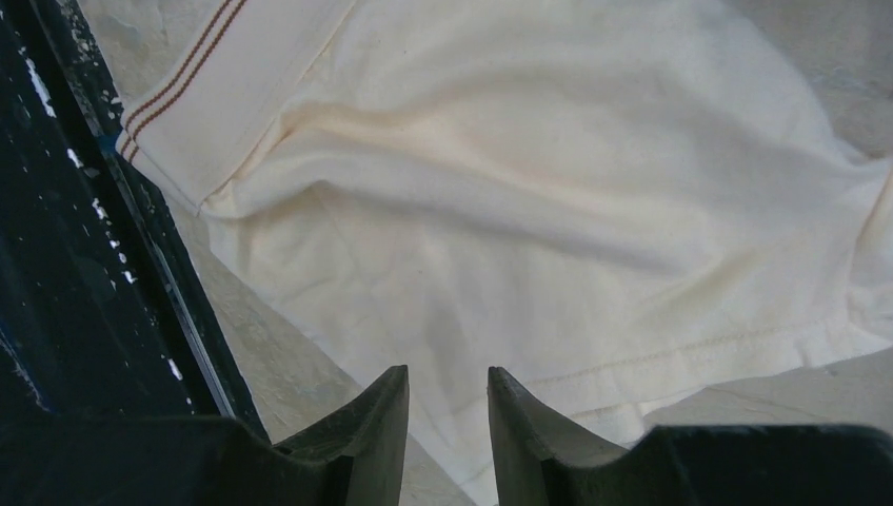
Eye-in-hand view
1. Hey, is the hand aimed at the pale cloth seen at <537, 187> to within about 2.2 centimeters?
no
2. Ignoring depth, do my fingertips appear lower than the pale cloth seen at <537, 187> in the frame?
yes
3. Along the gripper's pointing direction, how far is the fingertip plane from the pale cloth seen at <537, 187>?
52 millimeters
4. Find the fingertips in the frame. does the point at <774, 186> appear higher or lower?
higher
